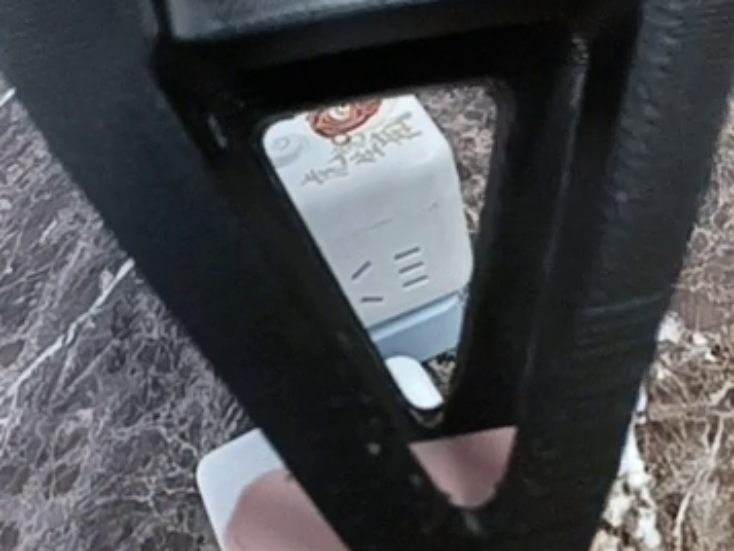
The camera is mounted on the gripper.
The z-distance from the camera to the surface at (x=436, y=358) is 0.25 metres.
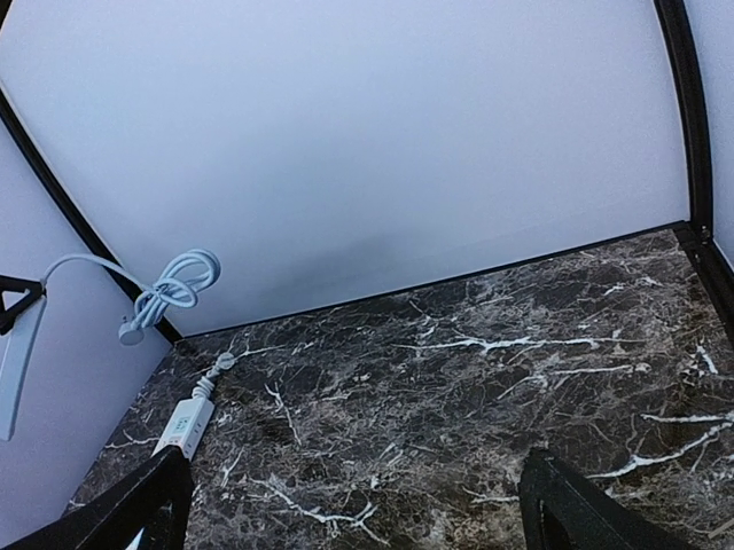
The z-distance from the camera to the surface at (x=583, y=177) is 0.46 metres.
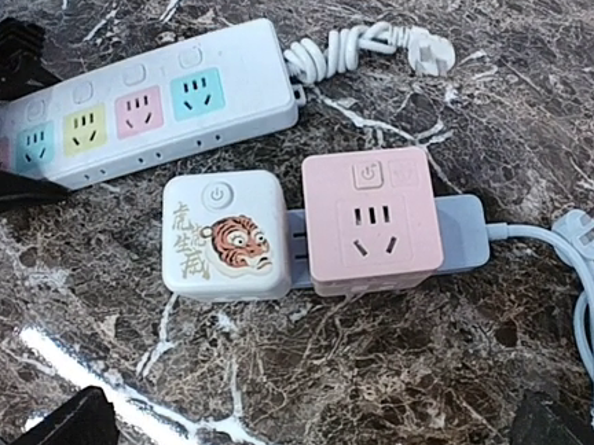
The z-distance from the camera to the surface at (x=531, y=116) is 0.31 metres.
